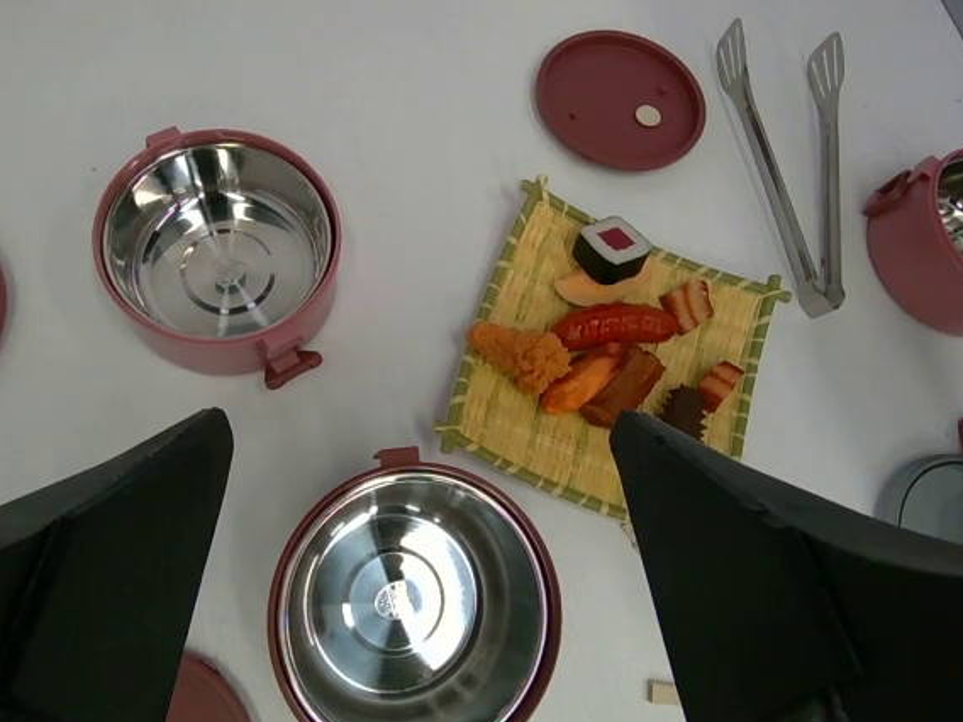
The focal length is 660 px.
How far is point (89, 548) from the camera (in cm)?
8.8
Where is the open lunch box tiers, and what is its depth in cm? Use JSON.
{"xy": [217, 249], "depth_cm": 45.0}
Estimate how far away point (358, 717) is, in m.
0.334
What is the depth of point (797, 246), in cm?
54.6
